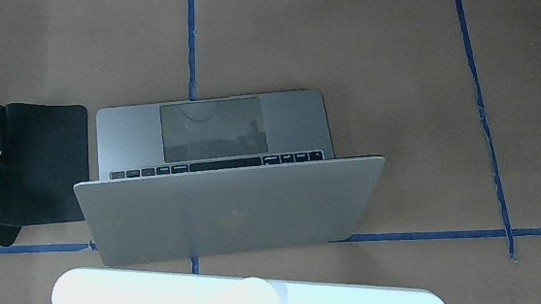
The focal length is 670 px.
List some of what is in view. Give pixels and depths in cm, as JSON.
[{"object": "grey laptop", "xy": [252, 175], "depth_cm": 65.5}]
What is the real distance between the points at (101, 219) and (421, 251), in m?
0.41
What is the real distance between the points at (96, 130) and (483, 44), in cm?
56.5
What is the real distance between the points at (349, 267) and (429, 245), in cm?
10.9
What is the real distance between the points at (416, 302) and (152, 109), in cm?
52.6
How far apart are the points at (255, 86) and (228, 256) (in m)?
0.25
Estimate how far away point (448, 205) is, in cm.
87.7
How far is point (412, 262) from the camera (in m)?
0.84
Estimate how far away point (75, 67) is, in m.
0.93
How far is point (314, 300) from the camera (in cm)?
46.7
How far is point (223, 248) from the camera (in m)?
0.83
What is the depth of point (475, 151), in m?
0.91
